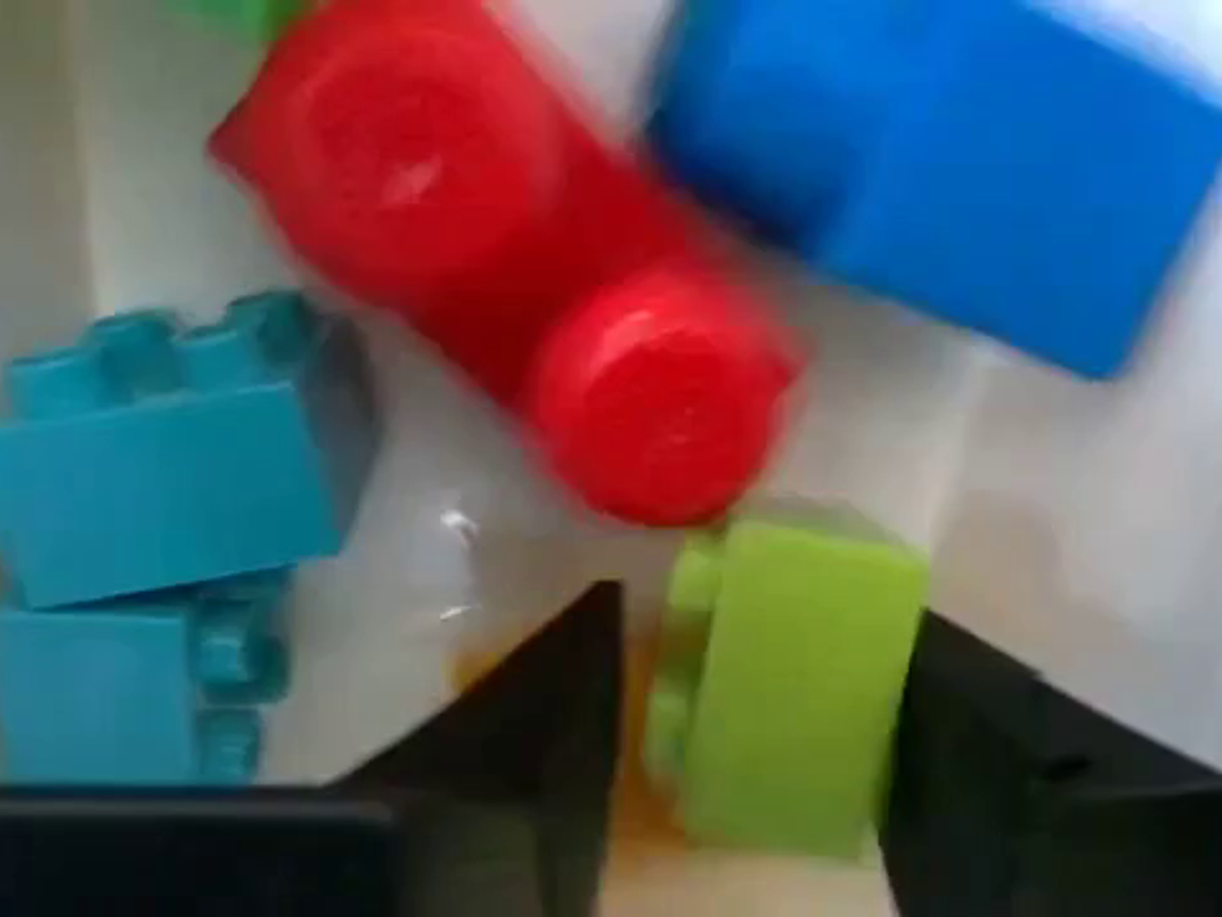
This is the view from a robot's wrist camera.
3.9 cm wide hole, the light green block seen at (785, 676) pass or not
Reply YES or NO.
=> YES
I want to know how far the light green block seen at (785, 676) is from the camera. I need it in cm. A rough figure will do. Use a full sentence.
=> Looking through the camera, the light green block seen at (785, 676) is about 8 cm away.
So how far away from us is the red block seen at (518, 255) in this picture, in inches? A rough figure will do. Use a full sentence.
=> The camera is separated from the red block seen at (518, 255) by 3 in.
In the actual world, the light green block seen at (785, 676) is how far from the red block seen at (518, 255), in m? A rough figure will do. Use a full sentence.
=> The real-world distance between the light green block seen at (785, 676) and the red block seen at (518, 255) is approximately 0.05 m.
